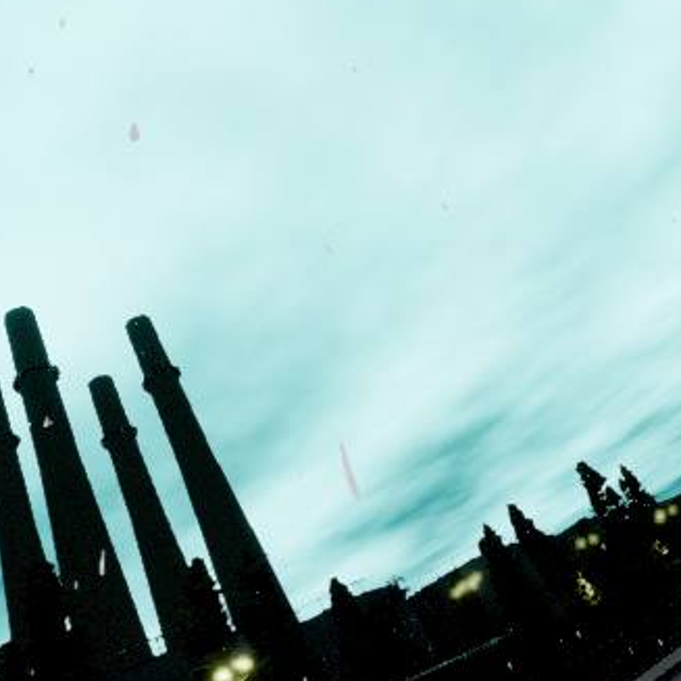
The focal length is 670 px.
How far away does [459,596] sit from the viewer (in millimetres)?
67180

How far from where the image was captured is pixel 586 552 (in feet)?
280

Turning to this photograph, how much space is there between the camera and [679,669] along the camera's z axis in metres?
40.3

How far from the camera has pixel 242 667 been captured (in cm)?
4108
